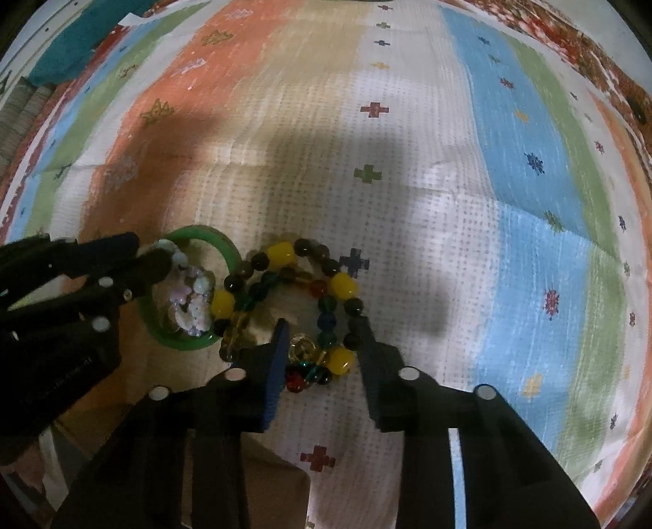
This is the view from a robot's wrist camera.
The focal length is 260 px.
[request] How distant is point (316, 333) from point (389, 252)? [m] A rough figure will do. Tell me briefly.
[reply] Around 0.06 m.
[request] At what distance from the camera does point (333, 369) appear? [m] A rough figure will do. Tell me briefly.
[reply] Approximately 0.12 m.
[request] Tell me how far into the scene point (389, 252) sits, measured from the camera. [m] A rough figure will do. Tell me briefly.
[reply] The depth is 0.14 m.
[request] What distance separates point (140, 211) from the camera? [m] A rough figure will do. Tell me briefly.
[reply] It's roughly 0.14 m from the lens.
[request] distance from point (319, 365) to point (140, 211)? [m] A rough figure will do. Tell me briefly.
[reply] About 0.16 m apart.
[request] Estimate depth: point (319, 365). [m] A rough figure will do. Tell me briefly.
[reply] Its depth is about 0.12 m.
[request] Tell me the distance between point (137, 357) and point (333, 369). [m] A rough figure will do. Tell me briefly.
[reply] Best guess: 0.12 m.
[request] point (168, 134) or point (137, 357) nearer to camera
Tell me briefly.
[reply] Point (137, 357) is nearer.
